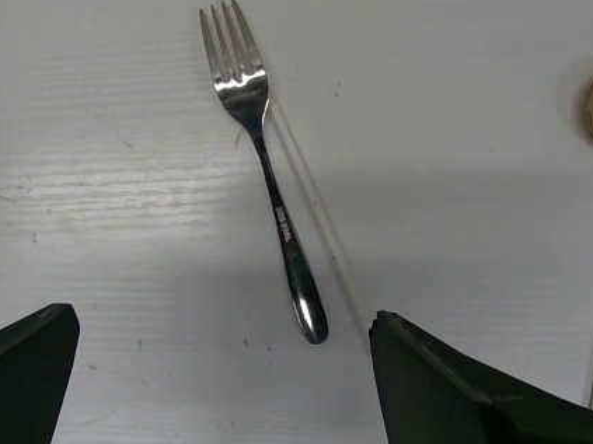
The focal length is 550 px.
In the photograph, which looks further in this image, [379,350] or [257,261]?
[257,261]

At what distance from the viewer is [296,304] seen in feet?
0.872

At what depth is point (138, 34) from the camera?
0.258 m

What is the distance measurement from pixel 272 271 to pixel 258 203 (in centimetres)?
3.3

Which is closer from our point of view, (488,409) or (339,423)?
(488,409)

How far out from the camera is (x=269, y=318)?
26.7 centimetres

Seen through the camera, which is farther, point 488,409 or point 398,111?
point 398,111

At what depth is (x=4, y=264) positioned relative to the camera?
0.254 meters

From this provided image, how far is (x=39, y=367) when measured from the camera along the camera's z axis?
0.389 feet

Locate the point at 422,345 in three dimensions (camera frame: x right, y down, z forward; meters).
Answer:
(0.026, 0.026, 0.115)

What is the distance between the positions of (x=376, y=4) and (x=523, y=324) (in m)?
0.170

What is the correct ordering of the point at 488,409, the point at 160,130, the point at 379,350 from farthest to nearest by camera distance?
the point at 160,130 > the point at 379,350 > the point at 488,409

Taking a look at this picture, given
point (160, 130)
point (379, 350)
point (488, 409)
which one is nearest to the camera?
point (488, 409)

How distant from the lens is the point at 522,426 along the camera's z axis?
7.4 centimetres

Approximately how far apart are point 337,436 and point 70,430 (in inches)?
5.25

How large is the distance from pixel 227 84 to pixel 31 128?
3.77 inches

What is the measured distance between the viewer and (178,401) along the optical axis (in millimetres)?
264

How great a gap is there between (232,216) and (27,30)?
0.427 feet

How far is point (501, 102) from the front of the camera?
0.275 m

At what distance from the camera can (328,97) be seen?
26.7 centimetres

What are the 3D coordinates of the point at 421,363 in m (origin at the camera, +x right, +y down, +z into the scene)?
(0.024, 0.028, 0.109)

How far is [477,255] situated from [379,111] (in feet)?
0.277

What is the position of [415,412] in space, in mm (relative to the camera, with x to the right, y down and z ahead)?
(24, 39, 112)
